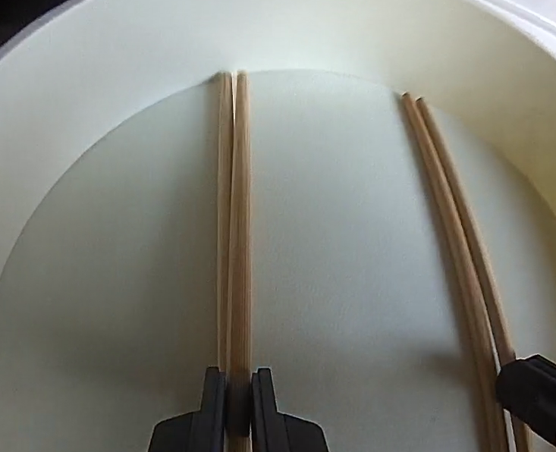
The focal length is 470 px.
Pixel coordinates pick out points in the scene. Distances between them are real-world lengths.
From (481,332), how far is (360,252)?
0.056 metres

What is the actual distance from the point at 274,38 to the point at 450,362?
139mm

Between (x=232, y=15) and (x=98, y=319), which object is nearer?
(x=98, y=319)

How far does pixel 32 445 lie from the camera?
11.1cm

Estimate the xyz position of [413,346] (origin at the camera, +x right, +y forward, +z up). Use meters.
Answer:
(0.048, 0.155, -0.041)

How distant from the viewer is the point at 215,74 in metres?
0.177

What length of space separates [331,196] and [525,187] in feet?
0.352

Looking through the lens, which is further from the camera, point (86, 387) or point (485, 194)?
point (485, 194)

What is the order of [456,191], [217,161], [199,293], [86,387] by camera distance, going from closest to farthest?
[86,387] → [199,293] → [217,161] → [456,191]

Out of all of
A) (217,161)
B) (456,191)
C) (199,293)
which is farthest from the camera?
(456,191)

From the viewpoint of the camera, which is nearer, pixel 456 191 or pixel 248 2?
pixel 248 2

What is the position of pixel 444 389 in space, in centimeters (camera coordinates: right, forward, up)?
(6.0, 15.1, -5.6)

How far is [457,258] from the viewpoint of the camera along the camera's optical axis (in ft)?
0.569

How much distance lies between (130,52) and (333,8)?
0.260 feet

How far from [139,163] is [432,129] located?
0.414 ft

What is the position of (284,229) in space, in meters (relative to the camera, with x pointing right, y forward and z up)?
(0.002, 0.161, -0.001)

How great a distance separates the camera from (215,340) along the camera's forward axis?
13.8cm

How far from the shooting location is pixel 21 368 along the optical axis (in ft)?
0.393

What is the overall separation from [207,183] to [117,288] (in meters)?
0.048

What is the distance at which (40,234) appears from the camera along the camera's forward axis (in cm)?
13.9

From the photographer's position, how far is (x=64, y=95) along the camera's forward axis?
0.129 metres

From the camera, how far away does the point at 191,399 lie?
12.9 centimetres

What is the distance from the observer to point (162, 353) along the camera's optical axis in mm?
133
